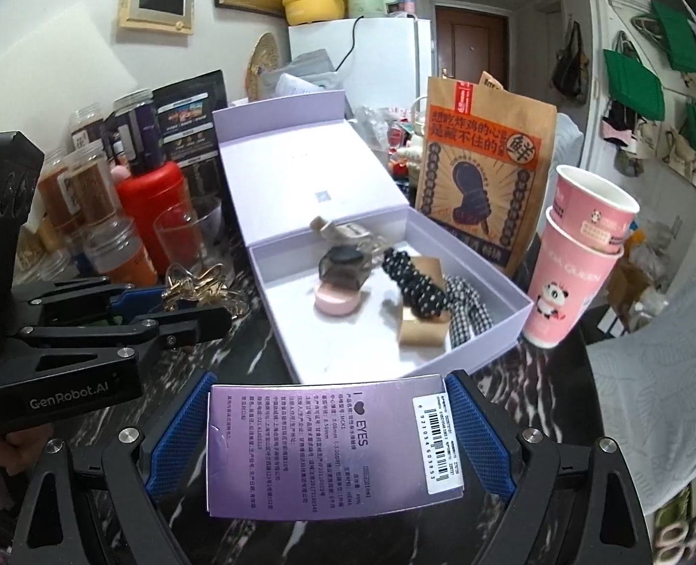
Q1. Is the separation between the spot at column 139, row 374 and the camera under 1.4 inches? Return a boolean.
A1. False

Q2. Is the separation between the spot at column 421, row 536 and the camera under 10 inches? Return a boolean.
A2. True

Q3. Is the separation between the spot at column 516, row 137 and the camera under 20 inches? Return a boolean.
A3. True

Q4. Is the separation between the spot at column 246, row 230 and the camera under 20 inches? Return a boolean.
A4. True

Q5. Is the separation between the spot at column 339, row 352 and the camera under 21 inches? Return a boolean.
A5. True

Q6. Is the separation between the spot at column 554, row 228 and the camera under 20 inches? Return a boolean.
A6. True

